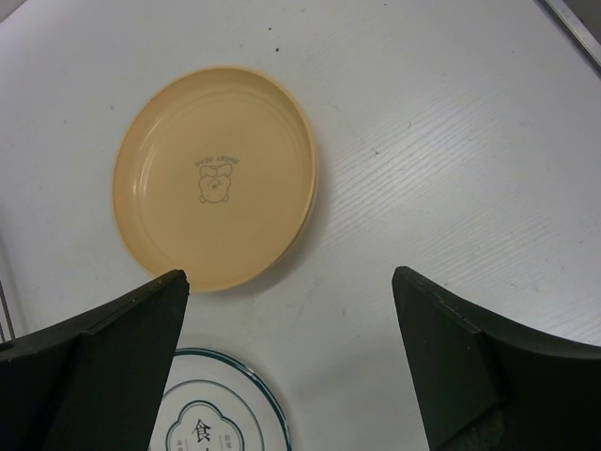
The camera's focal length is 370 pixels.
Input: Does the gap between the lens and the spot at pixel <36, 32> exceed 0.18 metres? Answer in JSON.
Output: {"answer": true}
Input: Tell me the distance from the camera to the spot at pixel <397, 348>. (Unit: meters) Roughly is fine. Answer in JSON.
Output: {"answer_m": 0.31}
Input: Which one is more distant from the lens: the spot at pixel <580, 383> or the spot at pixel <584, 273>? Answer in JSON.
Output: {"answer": "spot at pixel <584, 273>"}
